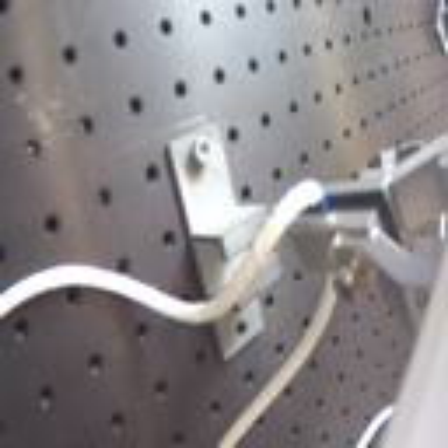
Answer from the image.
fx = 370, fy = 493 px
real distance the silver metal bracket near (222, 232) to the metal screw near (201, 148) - 3.6 cm
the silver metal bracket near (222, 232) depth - 15.8 cm
